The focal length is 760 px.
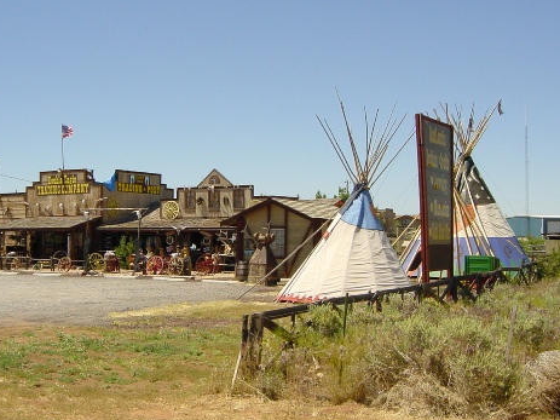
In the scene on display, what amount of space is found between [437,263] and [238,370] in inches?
331

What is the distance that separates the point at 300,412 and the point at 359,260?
409 inches

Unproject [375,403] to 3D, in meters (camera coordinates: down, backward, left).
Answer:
(2.03, -7.99, -1.00)

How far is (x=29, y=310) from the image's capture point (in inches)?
690

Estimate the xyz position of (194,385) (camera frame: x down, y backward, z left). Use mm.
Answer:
(2123, -9136, 1039)

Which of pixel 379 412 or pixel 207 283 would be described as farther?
pixel 207 283

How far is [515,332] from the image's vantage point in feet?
33.2

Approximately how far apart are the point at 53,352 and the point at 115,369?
55.1 inches

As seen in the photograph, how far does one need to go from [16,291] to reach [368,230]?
11.7 metres

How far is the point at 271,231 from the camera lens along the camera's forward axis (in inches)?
1135

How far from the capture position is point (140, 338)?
1277 centimetres

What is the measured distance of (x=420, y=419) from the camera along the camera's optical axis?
7.45 metres

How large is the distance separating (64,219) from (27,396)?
29.3 meters

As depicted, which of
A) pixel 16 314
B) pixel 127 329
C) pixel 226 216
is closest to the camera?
pixel 127 329

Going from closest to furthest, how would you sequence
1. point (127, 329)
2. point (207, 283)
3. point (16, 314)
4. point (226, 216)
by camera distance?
point (127, 329), point (16, 314), point (207, 283), point (226, 216)

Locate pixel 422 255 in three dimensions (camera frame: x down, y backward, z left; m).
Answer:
(0.95, -15.72, -2.93)

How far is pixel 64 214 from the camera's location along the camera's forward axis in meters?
37.6

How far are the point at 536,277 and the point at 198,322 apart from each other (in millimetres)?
12033

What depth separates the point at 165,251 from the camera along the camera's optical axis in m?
35.0

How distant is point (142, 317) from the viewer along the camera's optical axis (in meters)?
16.1

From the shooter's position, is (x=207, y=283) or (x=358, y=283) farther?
(x=207, y=283)

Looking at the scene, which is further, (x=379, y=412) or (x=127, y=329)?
(x=127, y=329)

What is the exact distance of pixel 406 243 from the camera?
2639cm
